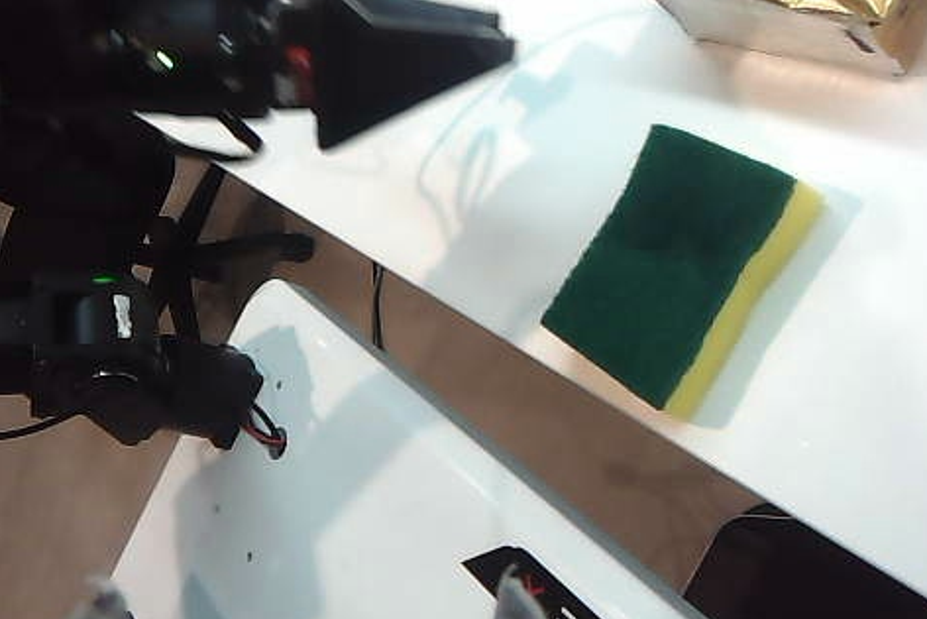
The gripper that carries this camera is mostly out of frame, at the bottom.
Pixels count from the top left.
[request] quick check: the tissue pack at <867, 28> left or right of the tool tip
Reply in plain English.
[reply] In this image, the tissue pack at <867, 28> sits on the gripper's right.
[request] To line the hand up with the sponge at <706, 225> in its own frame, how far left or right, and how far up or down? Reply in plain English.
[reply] Aligning the claw with the sponge at <706, 225> in the gripper's own frame takes 12.5 cm to the right and 9.6 cm down.
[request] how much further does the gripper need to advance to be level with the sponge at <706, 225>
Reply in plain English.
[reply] The along-axis distance from the fingertips to the sponge at <706, 225> works out to 24.7 cm.
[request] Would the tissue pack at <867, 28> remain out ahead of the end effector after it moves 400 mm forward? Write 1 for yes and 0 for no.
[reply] 0
